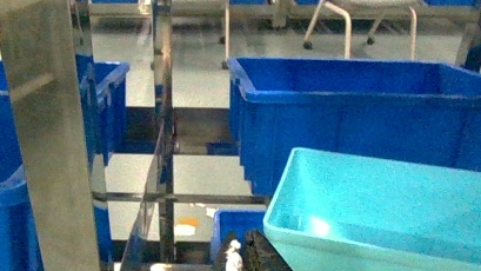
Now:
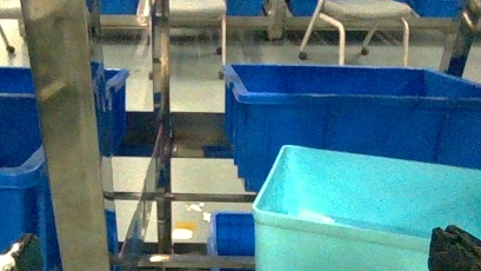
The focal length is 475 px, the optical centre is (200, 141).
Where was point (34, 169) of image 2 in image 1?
[21, 183]
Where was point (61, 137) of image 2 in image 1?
[45, 161]
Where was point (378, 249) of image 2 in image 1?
[401, 270]
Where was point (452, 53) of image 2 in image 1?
[469, 45]
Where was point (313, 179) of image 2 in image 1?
[325, 185]
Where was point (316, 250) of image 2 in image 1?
[333, 270]
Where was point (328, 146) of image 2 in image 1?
[340, 148]
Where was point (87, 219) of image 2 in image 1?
[77, 251]
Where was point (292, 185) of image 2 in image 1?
[302, 191]
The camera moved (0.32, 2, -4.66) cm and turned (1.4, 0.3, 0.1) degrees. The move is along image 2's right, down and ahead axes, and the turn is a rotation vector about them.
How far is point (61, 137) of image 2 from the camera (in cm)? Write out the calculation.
Match in image 1: (45, 161)
Lens distortion: small
Without the rotation = (45, 161) rotated by (-1.4, -0.3, -0.1) degrees = (42, 173)
Disparity in y = 173 - 137 = 36 px
Pixels from centre = 173 - 141 = 32 px
Depth = (focal length * move down - pixels from centre * move ahead) / disparity = (475 * 2 - 32 * (-4.66)) / 36 = (950 - (-149.12)) / 36 = 1099.12 / 36 = 30.5 cm
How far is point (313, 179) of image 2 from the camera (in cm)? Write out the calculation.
Match in image 1: (325, 185)
Lens distortion: small
Without the rotation = (325, 185) rotated by (-1.4, -0.3, -0.1) degrees = (323, 196)
Disparity in y = 196 - 179 = 17 px
Pixels from centre = 196 - 141 = 55 px
Depth = (focal length * move down - pixels from centre * move ahead) / disparity = (475 * 2 - 55 * (-4.66)) / 17 = (950 - (-256.3)) / 17 = 1206.3 / 17 = 71.0 cm
